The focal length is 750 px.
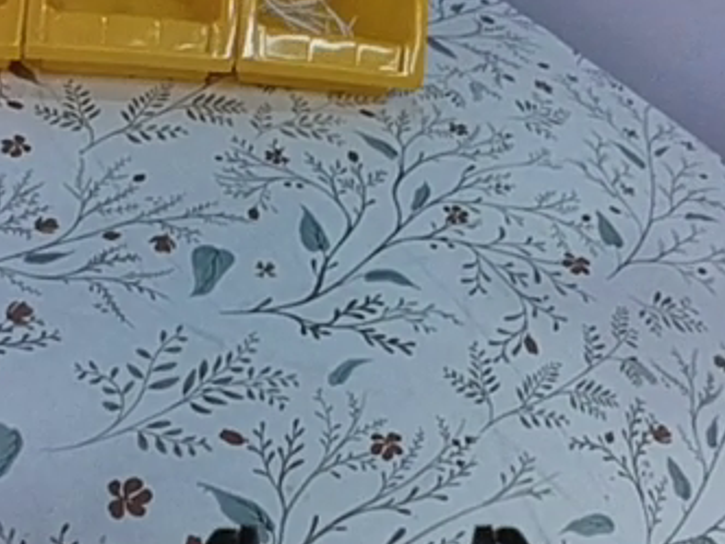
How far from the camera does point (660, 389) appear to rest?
0.363 metres

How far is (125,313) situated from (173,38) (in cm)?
17.2

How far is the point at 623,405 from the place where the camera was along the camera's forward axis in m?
0.349

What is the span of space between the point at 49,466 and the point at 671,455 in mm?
274

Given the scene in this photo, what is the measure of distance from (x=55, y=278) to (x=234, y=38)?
0.584ft

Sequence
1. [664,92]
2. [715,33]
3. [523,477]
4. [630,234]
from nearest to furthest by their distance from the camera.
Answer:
[523,477] → [630,234] → [715,33] → [664,92]

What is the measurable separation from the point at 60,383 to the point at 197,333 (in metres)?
0.063

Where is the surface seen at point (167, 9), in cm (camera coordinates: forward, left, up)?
(48.1, 13.7, 18.0)

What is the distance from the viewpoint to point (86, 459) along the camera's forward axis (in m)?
0.254

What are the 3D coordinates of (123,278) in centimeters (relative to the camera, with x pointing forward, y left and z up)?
(31.7, 10.5, -0.4)

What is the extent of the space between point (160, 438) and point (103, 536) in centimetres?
4.6

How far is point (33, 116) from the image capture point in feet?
1.214

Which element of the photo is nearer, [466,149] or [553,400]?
[553,400]

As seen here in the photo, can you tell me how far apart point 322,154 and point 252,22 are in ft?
0.280

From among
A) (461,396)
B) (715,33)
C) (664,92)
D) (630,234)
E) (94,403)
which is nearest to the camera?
(94,403)

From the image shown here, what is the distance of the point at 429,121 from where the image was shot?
0.480m

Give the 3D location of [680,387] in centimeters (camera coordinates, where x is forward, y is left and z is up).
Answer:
(36.7, -16.7, -6.4)

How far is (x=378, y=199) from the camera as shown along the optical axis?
1.336 ft

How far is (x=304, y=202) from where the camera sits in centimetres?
38.8

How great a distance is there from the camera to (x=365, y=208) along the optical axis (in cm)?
39.8

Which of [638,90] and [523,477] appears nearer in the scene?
[523,477]

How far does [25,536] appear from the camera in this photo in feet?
0.742

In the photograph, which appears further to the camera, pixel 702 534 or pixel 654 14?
pixel 654 14
